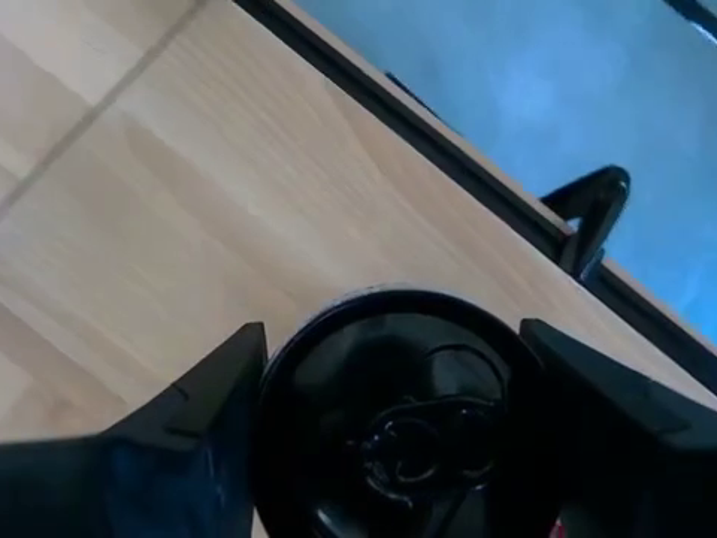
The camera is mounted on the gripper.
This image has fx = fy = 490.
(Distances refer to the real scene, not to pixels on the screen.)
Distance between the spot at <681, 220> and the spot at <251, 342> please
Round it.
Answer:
I get 152 cm.
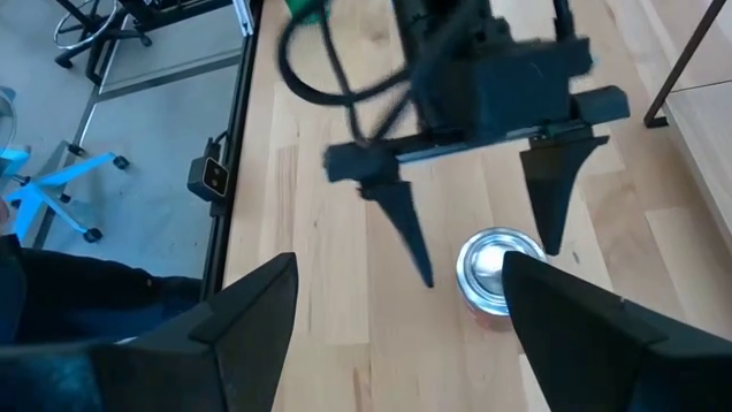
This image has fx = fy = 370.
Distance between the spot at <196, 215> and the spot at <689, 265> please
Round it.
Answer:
I get 160 cm.
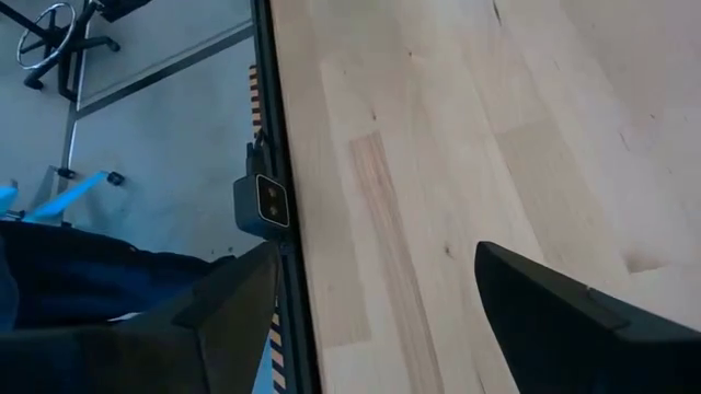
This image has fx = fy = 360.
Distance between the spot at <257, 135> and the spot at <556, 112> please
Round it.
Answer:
I get 28 cm.
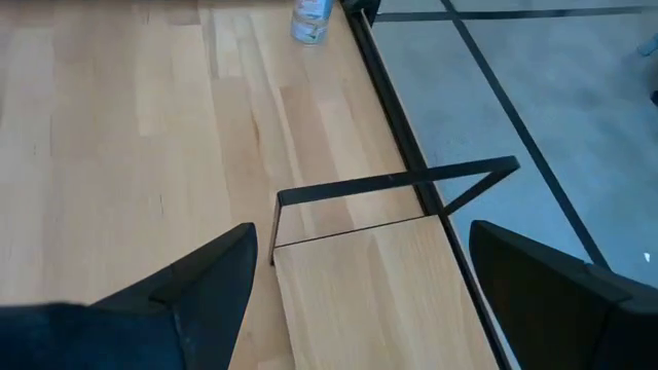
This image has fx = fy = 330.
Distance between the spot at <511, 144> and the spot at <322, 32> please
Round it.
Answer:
I get 159 cm.
